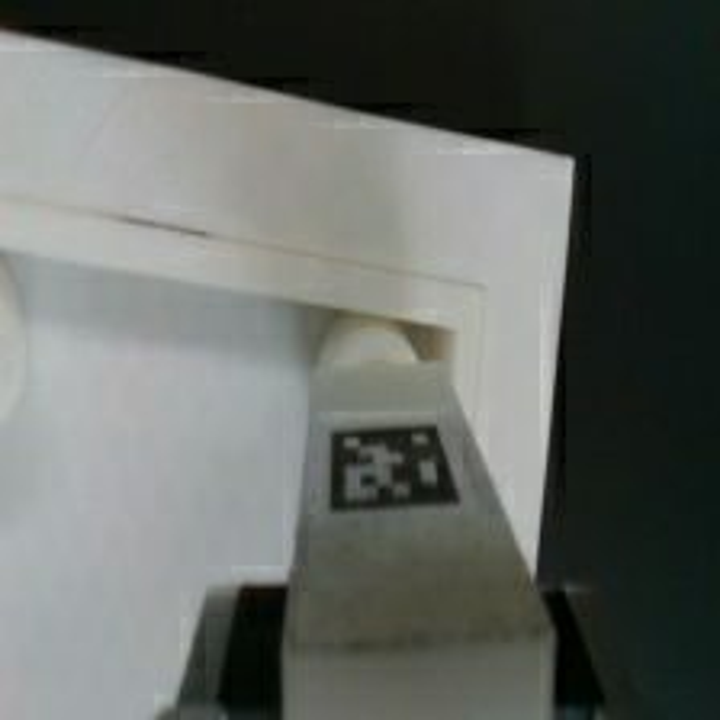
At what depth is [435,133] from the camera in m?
0.127

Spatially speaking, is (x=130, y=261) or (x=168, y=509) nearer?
(x=130, y=261)

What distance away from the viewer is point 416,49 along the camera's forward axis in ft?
0.495

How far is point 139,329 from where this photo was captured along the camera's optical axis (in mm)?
150

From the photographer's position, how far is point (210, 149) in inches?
4.82

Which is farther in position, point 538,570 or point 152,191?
point 538,570

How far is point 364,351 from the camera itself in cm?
13.5

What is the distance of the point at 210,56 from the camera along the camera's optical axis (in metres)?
0.145

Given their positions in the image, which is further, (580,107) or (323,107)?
(580,107)

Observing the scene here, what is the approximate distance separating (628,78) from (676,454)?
2.89 inches

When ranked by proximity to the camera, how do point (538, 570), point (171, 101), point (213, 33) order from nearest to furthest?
point (171, 101) < point (213, 33) < point (538, 570)

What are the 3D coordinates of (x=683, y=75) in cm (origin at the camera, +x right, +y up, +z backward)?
(10.0, 4.9, -16.0)

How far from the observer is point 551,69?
0.510 ft

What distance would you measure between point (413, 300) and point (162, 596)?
9.6 cm

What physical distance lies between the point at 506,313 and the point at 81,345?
0.121 meters

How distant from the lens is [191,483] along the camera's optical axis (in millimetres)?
157

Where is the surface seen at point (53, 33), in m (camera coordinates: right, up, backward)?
(-0.086, 0.050, -0.141)

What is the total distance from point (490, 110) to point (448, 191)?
3.6 cm

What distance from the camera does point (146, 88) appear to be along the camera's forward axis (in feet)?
0.393

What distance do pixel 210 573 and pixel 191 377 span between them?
36mm

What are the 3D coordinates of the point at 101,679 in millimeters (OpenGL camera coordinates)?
(-84, -58, -161)

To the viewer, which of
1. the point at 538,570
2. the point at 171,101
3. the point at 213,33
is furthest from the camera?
the point at 538,570
